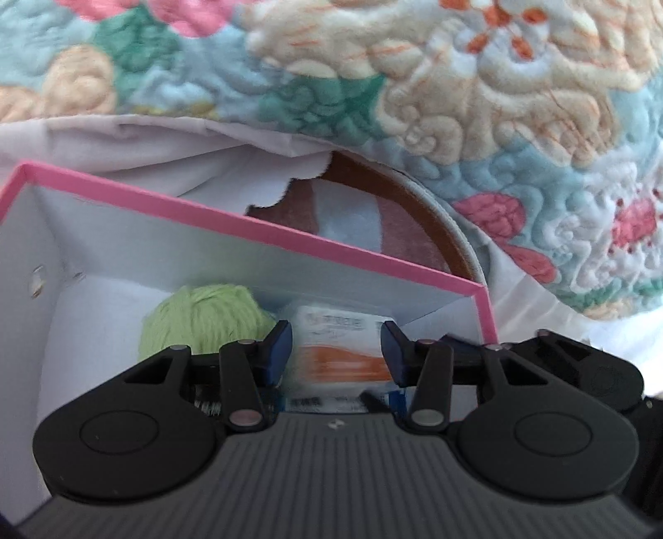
[request] The white-and-orange packet at <342, 352> and the pink-rimmed box at <264, 226>: which is further from the camera?
[reply] the white-and-orange packet
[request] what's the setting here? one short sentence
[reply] The box sits next to white cloth and a colorful quilt, possibly on or by a bed.
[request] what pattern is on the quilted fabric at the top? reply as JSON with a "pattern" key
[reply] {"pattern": "floral"}
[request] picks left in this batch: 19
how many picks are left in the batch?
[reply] 19 picks
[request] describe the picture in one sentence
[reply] A black gripper is over a white box with a pink rim that holds a ball of green yarn and a white-and-orange packet, with a colorful quilt behind it.
[request] Please tell me the depth of point <444, 324> as seen from the camera.
[reply] ~217 millimeters
[request] Is it the green yarn ball at <198, 317> or the floral quilt at <476, 83> that's closer to the camera?
[reply] the floral quilt
